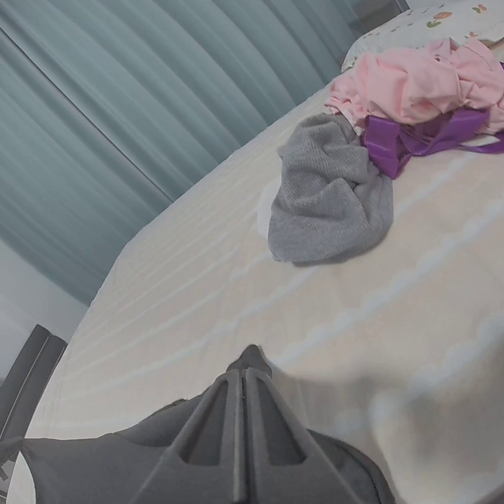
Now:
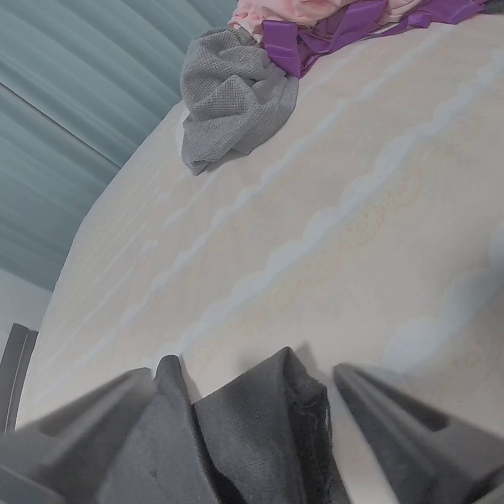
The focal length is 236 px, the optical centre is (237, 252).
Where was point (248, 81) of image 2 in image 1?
[351, 185]
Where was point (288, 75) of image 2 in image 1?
[382, 175]
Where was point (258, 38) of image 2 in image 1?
[359, 132]
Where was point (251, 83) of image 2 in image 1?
[354, 187]
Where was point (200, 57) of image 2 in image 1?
[309, 152]
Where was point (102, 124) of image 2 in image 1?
[160, 156]
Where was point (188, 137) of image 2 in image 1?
[276, 224]
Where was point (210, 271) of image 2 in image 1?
[306, 391]
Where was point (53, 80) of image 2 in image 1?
[118, 104]
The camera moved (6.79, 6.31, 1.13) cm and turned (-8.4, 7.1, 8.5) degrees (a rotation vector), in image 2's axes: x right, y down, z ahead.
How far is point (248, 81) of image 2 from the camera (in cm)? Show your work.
In image 1: (351, 185)
Lens distortion: too large to triangulate
Depth by eye ≈ 22.4 cm
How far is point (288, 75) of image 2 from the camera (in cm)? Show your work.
In image 1: (382, 175)
Lens distortion: too large to triangulate
Depth by eye ≈ 25.5 cm
